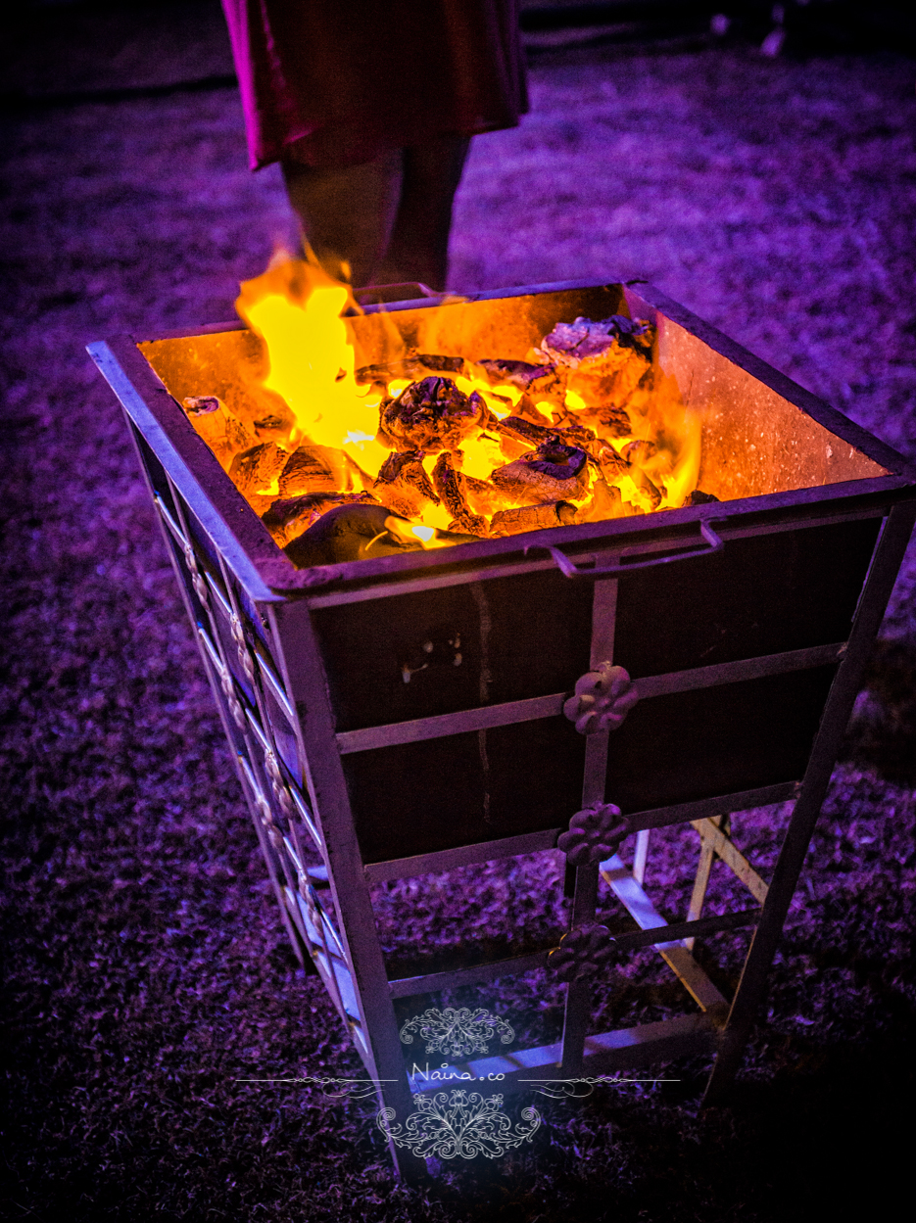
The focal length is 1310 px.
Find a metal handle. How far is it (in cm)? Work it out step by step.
Location: (635, 564)
Opposite edges: (525, 549), (723, 544)
Span in pixels = sqrt((723 - 525)^2 + (549 - 544)^2) = 198 px
Actual span: about 15.0 cm
Depth = focal length * actual span / span in pixels = 1310 * 15.0 / 198 = 99.2 cm
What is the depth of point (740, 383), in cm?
122.8
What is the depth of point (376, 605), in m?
0.99
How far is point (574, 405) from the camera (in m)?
1.39
